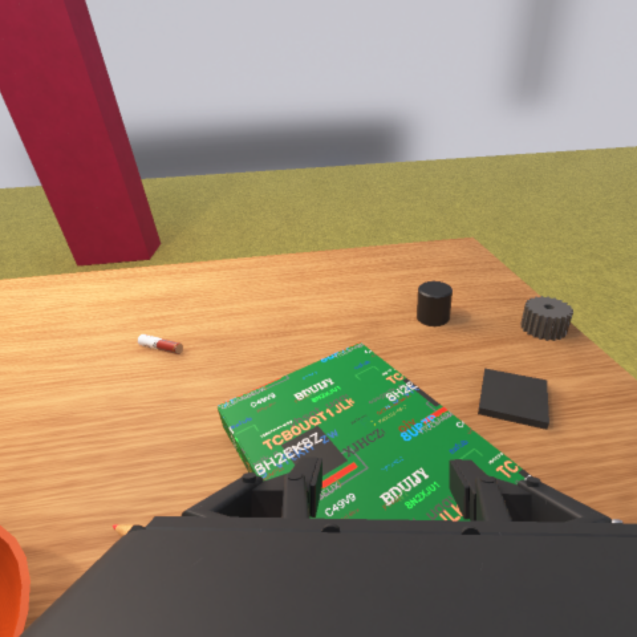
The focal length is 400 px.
- the book sideways correction: left by 0.010 metres
- the cylinder distance to camera: 0.370 metres
- sensor-to-gear distance: 0.349 metres
- the tile from gripper fingertips: 0.170 metres
- nearer jaws the battery vs the spot at pixel (349, 439): the spot at pixel (349, 439)
